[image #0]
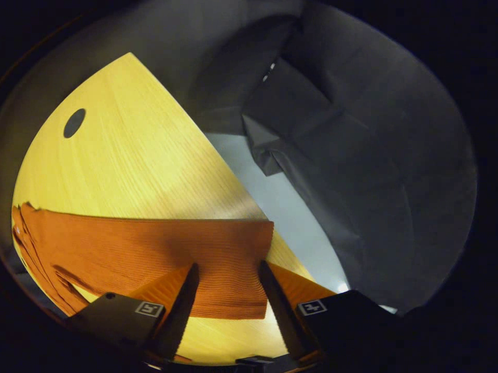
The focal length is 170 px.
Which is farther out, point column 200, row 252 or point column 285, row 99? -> Point column 285, row 99 lies farther out.
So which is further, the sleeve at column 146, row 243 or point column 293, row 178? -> Point column 293, row 178, it's more distant.
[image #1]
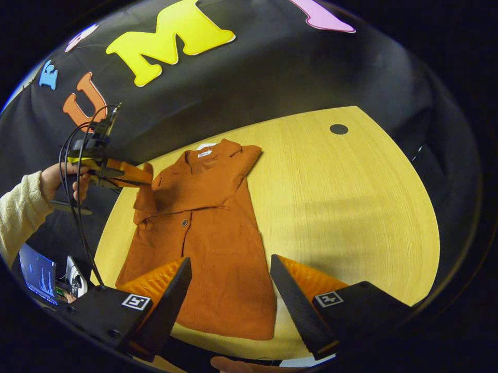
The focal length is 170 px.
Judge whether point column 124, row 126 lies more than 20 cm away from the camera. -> yes
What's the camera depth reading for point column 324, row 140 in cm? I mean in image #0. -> That's 52.0 cm.
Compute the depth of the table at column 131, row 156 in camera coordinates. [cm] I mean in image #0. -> I'd say 14.2 cm.
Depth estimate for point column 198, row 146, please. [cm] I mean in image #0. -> It's about 14.9 cm away.
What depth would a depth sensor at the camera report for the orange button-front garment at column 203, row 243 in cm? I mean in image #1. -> 32.6 cm from the camera.
